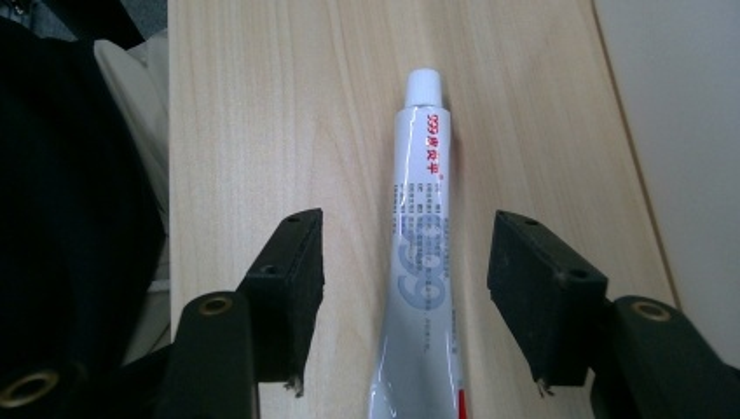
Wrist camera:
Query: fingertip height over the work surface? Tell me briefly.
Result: I'd estimate 3.8 cm.
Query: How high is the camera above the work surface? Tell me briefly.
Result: It's 14.8 cm up.
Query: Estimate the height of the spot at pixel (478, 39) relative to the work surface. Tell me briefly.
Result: Its height is 0.0 cm.
